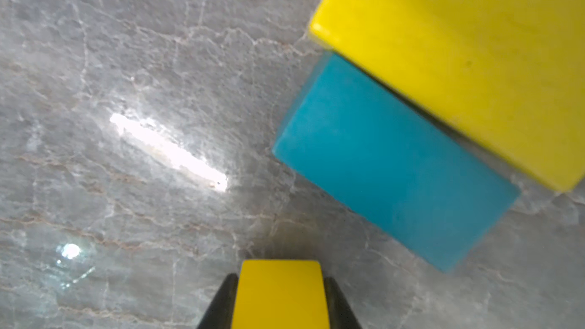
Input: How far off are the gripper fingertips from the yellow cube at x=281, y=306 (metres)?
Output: 0.017 m
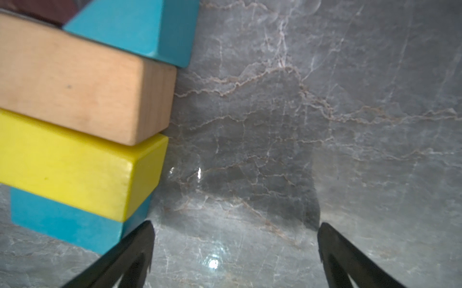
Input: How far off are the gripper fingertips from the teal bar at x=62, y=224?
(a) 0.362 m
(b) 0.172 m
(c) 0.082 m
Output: (c)
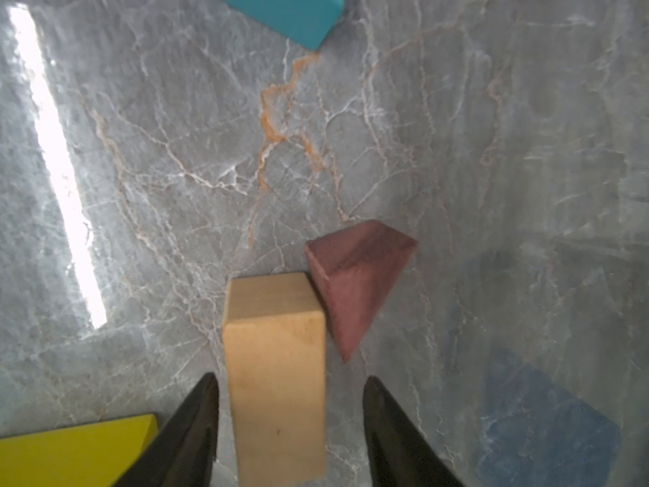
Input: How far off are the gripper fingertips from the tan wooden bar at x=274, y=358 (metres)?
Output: 0.024 m
